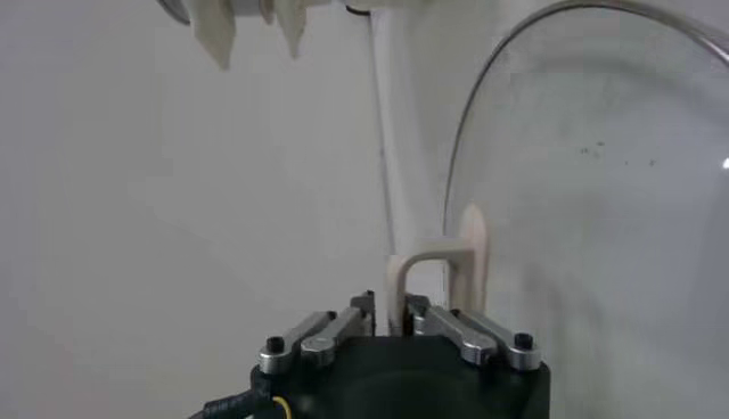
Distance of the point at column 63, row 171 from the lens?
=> about 21.5 inches
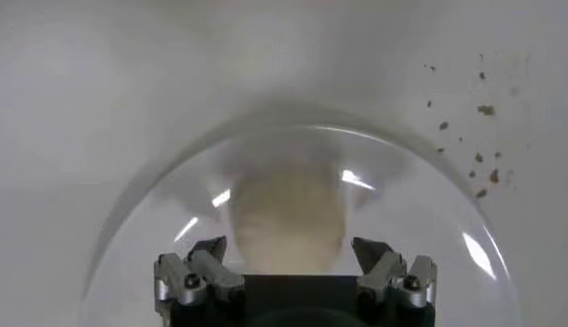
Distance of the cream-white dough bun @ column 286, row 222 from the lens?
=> about 9.4 inches
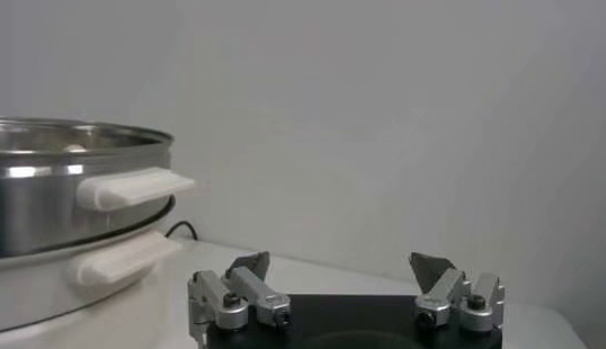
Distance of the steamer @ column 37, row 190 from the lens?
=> about 10.2 inches
